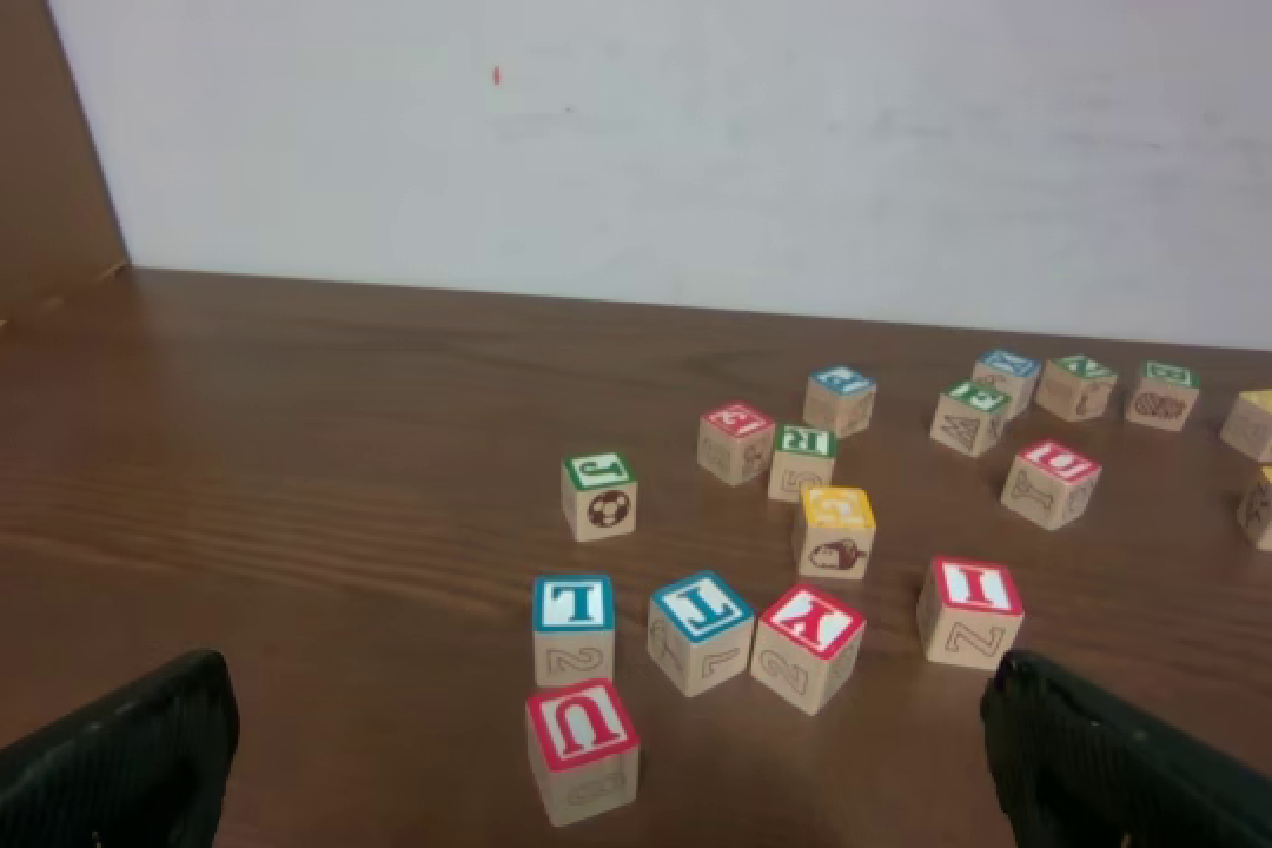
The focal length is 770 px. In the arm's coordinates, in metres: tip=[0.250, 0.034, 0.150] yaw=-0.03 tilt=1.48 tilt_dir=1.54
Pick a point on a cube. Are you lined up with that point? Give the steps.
Cube: at (700, 625)
Spot straight below the gripper: below the picture
Gap right in the picture ≈ 0.041 m
Gap up in the picture ≈ 0.140 m
Picture right, in the arm's axes = (cos(yaw), sin(yaw)) = (cos(-0.03), sin(-0.03)) = (1.000, -0.030)
Picture up, in the arm's axes = (-sin(yaw), cos(yaw)) = (0.030, 1.000)
Move = gap right * picture right + gap up * picture up = 0.041 * (1.000, -0.030) + 0.140 * (0.030, 1.000) = (0.045, 0.139) m
New position = tip + move = (0.250, 0.034) + (0.045, 0.139) = (0.295, 0.173) m
Distance to move = sqrt(0.045^2 + 0.139^2) = 0.146 m
Lined up (within 0.02 m)? 0.146 >= 0.02, so no
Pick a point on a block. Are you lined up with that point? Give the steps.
Block: at (811, 632)
Spot straight below the gripper: below the picture
Gap right in the picture ≈ 0.082 m
Gap up in the picture ≈ 0.138 m
Picture right, in the arm's axes = (cos(yaw), sin(yaw)) = (cos(-0.03), sin(-0.03)) = (1.000, -0.030)
Picture up, in the arm's axes = (-sin(yaw), cos(yaw)) = (0.030, 1.000)
Move = gap right * picture right + gap up * picture up = 0.082 * (1.000, -0.030) + 0.138 * (0.030, 1.000) = (0.086, 0.136) m
New position = tip + move = (0.250, 0.034) + (0.086, 0.136) = (0.336, 0.170) m
Distance to move = sqrt(0.086^2 + 0.136^2) = 0.161 m
Lined up (within 0.02 m)? 0.161 >= 0.02, so no
